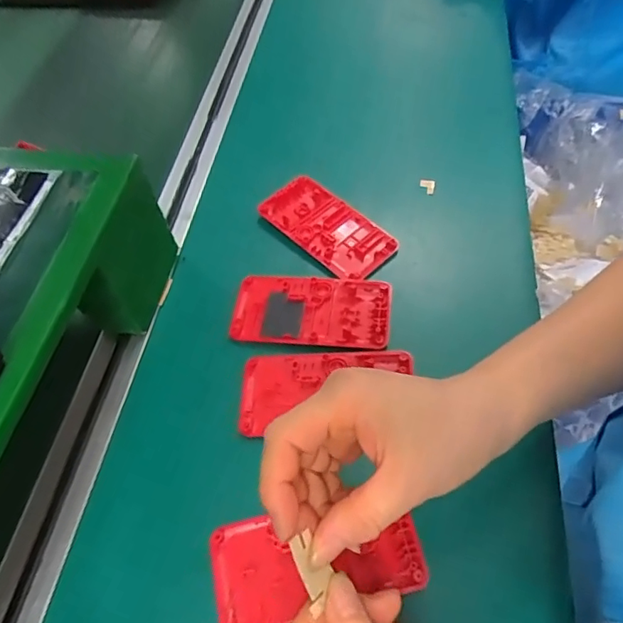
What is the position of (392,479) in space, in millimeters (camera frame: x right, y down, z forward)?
(34, 70, 218)

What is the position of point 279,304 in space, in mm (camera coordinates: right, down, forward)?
(-25, -5, 413)

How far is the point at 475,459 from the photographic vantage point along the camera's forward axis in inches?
8.91

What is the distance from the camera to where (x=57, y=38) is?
29.46 inches

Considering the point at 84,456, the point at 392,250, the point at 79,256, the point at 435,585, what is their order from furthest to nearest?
1. the point at 392,250
2. the point at 84,456
3. the point at 79,256
4. the point at 435,585

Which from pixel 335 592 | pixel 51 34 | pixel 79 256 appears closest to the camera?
pixel 335 592

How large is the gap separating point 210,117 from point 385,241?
0.857 ft

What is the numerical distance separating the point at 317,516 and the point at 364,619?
4.3 cm

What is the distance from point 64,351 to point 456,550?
14.53 inches

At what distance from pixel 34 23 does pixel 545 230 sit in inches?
31.16

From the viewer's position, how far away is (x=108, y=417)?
1.254 feet

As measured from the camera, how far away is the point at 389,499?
217 millimetres

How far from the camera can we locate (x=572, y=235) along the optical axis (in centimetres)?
71.7

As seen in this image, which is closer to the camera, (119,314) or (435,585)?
(435,585)

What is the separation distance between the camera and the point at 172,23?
0.739m

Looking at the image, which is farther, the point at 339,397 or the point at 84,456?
the point at 84,456

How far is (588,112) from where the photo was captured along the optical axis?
2.477 ft

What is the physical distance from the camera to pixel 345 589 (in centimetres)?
21.7

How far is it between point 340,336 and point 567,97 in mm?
608

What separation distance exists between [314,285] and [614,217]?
1.612ft

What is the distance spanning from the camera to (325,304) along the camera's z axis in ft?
1.364

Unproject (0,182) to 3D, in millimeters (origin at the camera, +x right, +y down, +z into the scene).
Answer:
(-217, -90, 364)

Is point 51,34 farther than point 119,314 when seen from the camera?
Yes
